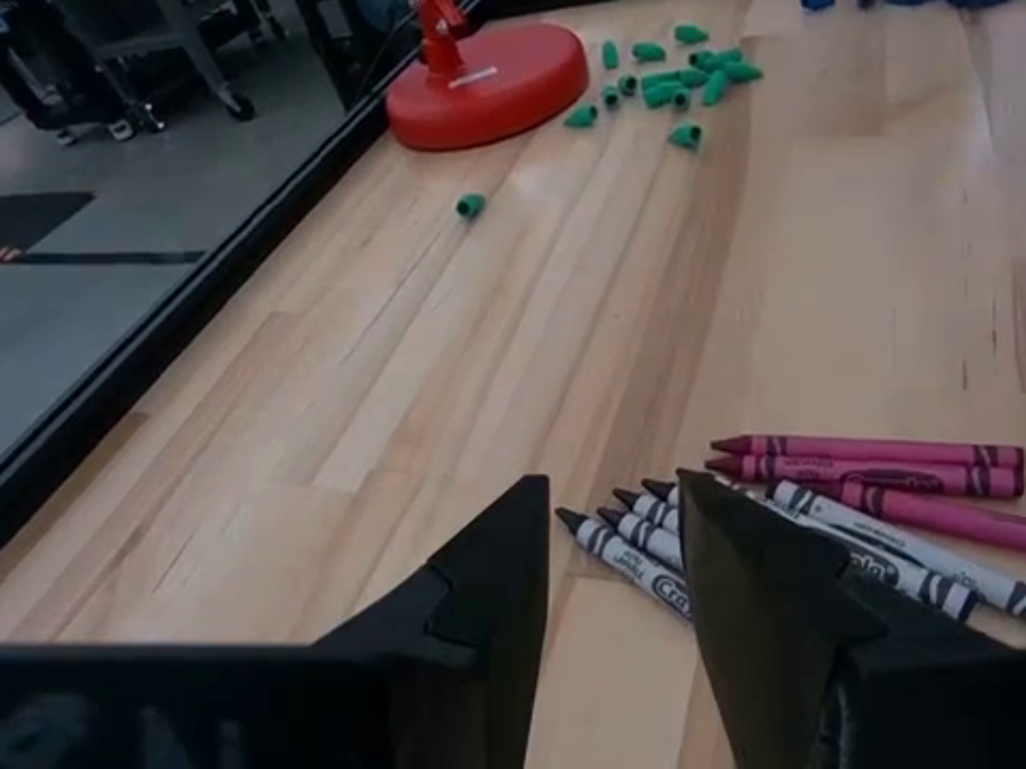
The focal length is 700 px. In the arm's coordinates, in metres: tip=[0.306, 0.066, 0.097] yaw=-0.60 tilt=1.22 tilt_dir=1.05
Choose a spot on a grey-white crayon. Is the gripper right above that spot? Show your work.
Grey-white crayon: pixel (999, 588)
Spot straight below the gripper: (696, 761)
Error right in the image ≈ 0.085 m
Error up in the image ≈ 0.033 m
Image right, in the arm's axes = (cos(yaw), sin(yaw)) = (cos(-0.60), sin(-0.60)) = (0.825, -0.565)
Image up, in the arm's axes = (-sin(yaw), cos(yaw)) = (0.565, 0.825)
Move = error right × image right + error up × image up = 0.085 × (0.825, -0.565) + 0.033 × (0.565, 0.825) = (0.089, -0.021) m
New position = tip + move = (0.306, 0.066) + (0.089, -0.021) = (0.395, 0.045) m
Distance to move = √(0.089² + (-0.021)²) = 0.091 m
Lined up (within 0.02 m)? 0.091 ≥ 0.02, so no
